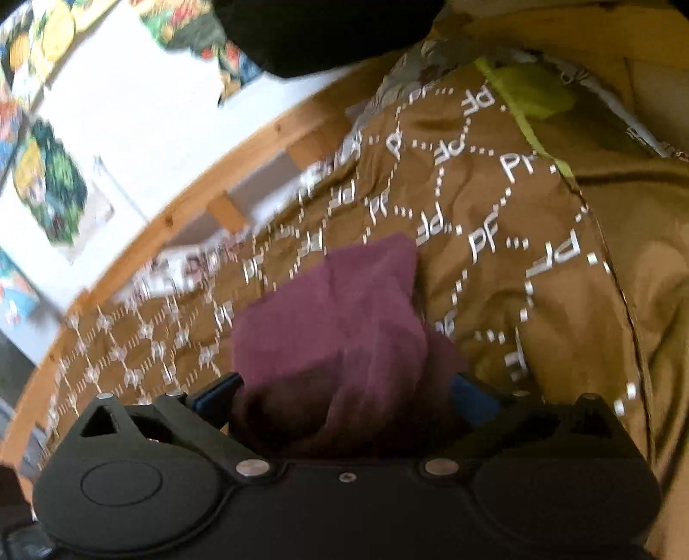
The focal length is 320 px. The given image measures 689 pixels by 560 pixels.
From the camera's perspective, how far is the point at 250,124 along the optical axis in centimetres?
52.5

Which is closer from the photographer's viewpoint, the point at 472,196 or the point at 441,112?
the point at 472,196

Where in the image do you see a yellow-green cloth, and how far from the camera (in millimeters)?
(530,90), 224 millimeters

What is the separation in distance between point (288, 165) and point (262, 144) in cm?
6.3

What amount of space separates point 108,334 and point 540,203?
2.239 ft

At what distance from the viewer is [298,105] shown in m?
0.46

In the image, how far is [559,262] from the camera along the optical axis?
13.7cm

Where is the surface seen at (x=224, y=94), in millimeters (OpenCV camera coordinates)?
(-233, -380, 483)

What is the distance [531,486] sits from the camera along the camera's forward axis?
0.05 meters

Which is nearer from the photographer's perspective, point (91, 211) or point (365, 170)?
point (365, 170)

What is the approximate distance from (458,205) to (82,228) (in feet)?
2.72

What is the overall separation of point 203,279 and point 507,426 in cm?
57.0

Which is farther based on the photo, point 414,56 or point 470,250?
point 414,56

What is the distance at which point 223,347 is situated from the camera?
0.40 metres

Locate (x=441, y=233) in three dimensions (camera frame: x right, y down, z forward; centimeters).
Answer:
(7.6, -5.2, 25.3)

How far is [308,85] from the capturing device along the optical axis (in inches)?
19.30

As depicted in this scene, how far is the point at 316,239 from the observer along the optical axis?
0.37 meters

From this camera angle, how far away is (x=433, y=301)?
0.23 meters

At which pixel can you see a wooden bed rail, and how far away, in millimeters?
(243, 148), 497 millimeters
